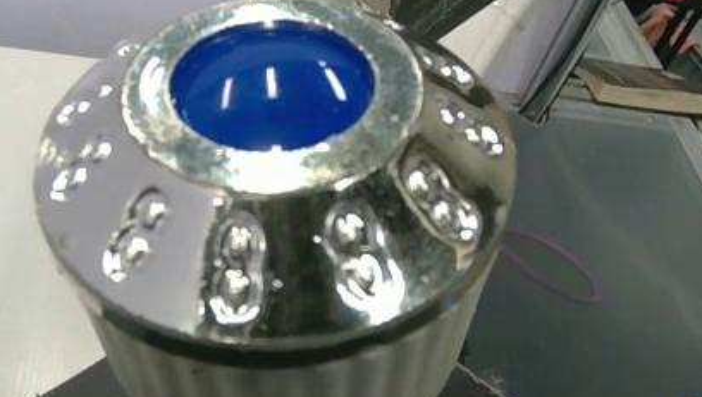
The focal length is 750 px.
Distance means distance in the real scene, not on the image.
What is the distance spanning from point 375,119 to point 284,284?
0.048ft

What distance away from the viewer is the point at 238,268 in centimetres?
5.1

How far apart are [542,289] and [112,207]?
0.741 metres

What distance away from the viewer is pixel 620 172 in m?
0.922

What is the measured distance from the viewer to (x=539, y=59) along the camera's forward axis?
91.8 cm

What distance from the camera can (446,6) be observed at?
0.194 m

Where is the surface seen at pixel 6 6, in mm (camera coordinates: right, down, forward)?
(-383, -214, 813)

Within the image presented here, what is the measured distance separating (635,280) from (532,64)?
0.294 m

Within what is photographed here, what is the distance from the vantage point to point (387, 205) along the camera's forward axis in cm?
5.4

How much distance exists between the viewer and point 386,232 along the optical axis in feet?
0.175

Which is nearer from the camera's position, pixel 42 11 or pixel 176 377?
pixel 176 377

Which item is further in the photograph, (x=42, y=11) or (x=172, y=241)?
(x=42, y=11)

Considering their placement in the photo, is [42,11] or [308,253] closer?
[308,253]

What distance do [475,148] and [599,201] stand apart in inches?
33.84

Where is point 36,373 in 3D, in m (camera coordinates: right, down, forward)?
(-0.242, 0.135, 0.563)

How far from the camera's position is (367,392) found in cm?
5.8

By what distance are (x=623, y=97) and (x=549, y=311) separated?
0.408 metres

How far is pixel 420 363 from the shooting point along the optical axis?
0.198 feet

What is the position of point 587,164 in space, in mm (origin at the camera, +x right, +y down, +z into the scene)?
(286, -42, 916)

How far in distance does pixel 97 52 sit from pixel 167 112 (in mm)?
881

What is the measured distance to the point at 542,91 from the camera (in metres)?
0.923
